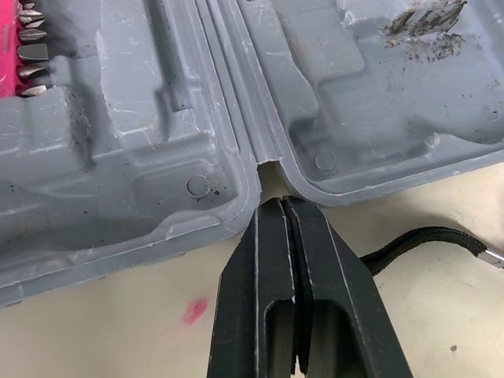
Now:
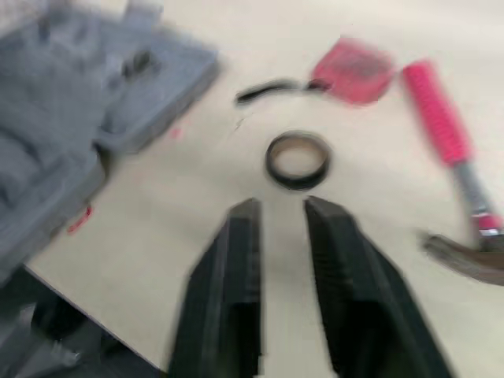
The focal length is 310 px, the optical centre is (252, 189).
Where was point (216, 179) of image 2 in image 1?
out of view
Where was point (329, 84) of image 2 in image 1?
out of view
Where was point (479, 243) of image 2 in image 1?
out of view
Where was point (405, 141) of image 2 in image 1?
out of view
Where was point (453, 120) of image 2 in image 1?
out of view
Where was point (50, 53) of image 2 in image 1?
out of view
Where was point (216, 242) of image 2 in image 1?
on the gripper
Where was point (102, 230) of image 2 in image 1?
out of view
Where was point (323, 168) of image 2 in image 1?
out of view
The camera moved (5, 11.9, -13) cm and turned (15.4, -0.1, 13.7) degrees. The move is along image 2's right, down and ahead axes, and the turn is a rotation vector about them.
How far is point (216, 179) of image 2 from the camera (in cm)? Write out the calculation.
Same point in image 1: out of view, so can't triangulate
Depth by eye ≈ 19.3 cm
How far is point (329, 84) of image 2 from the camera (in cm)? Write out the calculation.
Same point in image 1: out of view, so can't triangulate
Depth by eye ≈ 23.3 cm
